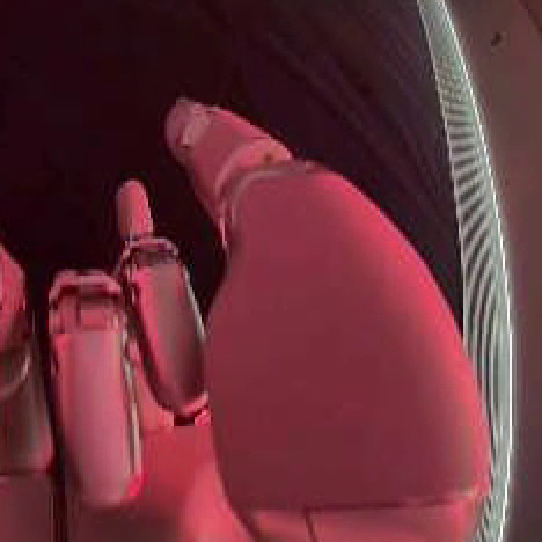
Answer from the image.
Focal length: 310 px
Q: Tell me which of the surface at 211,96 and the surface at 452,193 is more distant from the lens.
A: The surface at 452,193.
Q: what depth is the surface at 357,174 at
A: 102.7 cm.
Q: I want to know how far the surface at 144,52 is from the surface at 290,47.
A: 51.9 cm.
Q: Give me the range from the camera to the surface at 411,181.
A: 125.4 cm.
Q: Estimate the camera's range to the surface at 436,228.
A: 133.7 cm.
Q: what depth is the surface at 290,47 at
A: 92.4 cm.
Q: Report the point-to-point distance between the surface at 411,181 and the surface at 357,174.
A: 38.3 cm.
